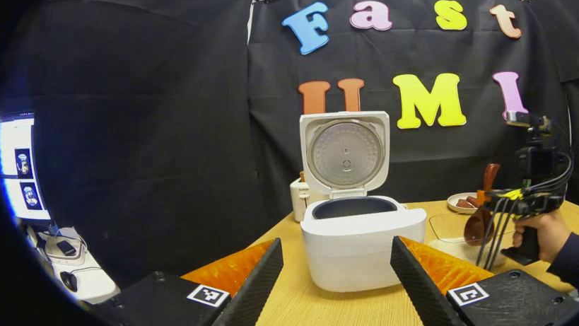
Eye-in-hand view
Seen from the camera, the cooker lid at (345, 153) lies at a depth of 21.2 in.
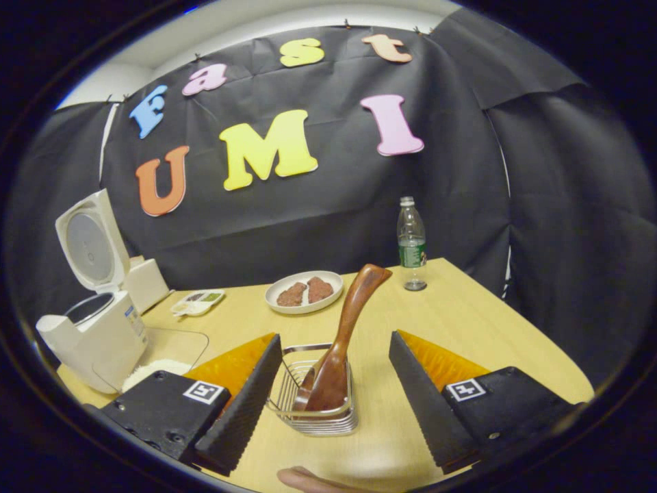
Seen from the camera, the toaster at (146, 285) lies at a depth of 22.3 in.
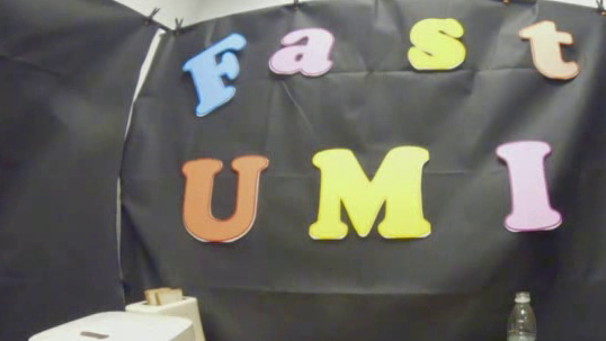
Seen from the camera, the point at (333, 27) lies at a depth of 48.1 in.
